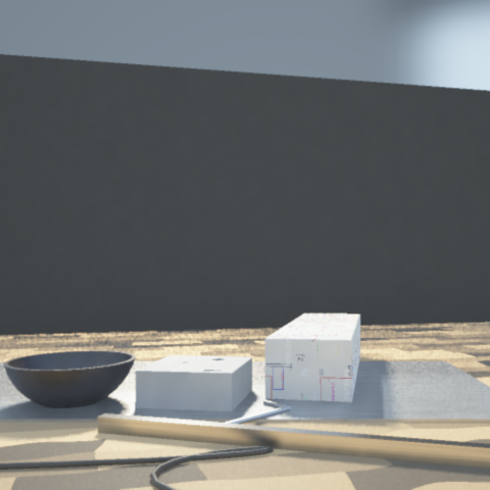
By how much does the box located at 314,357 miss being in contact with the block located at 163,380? 2 cm
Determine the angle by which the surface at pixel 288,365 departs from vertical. 0 degrees
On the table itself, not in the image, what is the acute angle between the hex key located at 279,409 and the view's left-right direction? 43 degrees
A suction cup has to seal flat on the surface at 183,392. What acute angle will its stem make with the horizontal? 0 degrees
